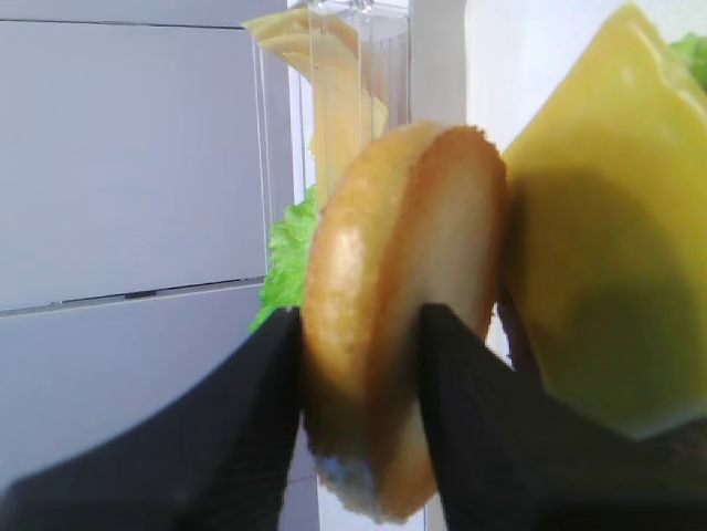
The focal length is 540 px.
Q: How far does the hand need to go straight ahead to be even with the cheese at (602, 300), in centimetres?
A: 1.1 centimetres
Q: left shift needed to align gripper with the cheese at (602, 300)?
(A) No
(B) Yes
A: A
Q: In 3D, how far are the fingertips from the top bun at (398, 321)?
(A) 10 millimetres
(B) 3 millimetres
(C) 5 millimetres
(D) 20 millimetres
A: D
